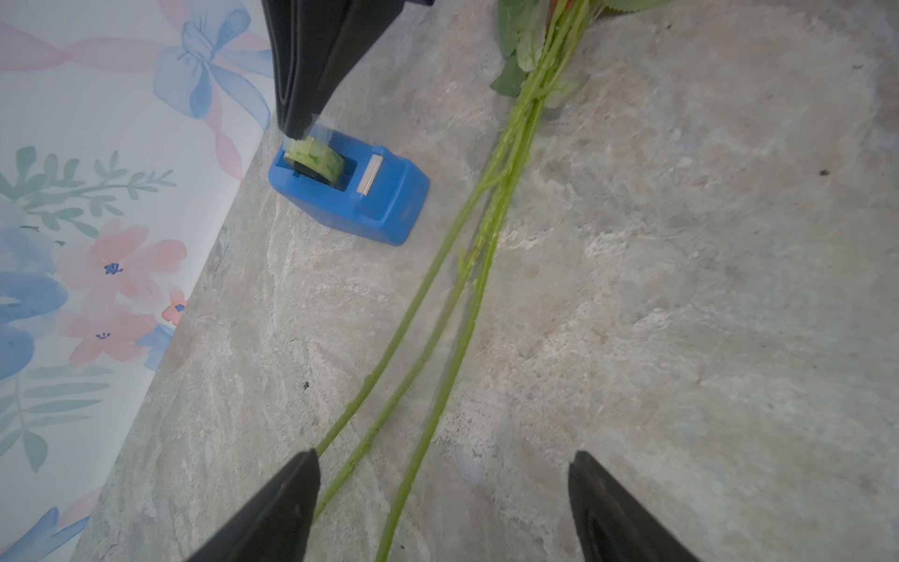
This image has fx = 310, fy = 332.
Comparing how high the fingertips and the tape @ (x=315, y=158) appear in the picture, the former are lower.
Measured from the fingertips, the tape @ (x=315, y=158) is 19 cm away.
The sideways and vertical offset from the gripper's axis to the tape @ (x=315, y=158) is 8 cm to the left and 6 cm up.
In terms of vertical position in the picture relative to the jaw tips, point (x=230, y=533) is further down.
